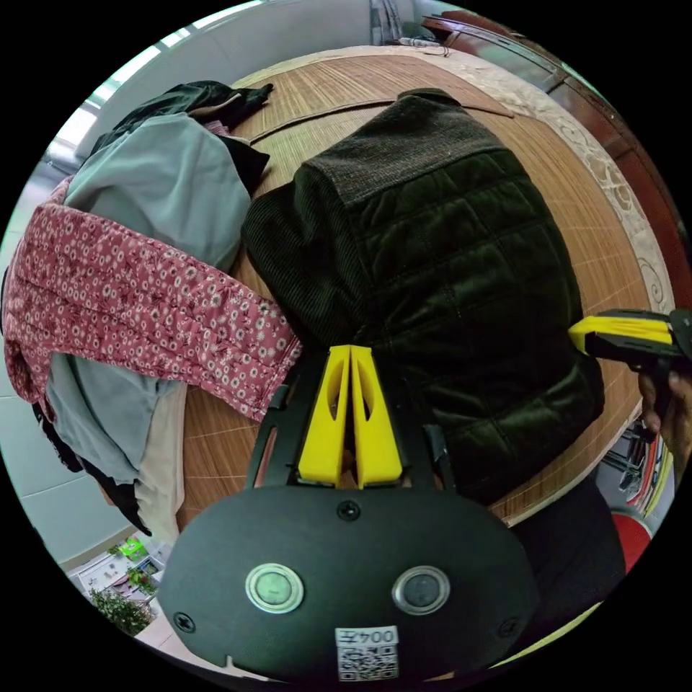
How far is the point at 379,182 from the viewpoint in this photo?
0.428ft

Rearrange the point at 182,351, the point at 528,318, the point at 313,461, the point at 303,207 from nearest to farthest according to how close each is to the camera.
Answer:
the point at 313,461 → the point at 528,318 → the point at 303,207 → the point at 182,351

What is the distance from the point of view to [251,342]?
0.18 metres

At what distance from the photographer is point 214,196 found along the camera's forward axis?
16.3 cm

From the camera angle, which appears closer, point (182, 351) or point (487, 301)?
point (487, 301)

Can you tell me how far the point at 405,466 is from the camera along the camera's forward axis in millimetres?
62

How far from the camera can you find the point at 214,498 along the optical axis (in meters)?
0.22

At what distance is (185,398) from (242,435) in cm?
10.8

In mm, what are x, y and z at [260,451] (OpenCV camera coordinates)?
(-33, 37, 66)

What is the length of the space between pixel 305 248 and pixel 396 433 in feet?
0.47

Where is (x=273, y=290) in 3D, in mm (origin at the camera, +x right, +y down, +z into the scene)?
(-60, -50, 152)

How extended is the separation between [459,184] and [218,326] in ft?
0.81

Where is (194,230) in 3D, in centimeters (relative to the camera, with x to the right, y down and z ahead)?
(-17.1, -13.5, 16.1)

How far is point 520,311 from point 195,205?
328 millimetres

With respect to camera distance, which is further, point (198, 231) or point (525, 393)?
point (198, 231)

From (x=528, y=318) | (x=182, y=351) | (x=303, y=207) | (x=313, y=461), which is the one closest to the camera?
(x=313, y=461)

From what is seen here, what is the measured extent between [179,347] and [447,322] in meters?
0.25

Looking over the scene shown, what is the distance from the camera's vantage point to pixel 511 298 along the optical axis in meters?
0.11

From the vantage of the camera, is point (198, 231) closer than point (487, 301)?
No

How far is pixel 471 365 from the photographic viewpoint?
0.424ft

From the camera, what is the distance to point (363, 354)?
0.371 feet

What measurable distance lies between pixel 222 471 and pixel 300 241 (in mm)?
291

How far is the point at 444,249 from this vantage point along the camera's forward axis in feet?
0.41
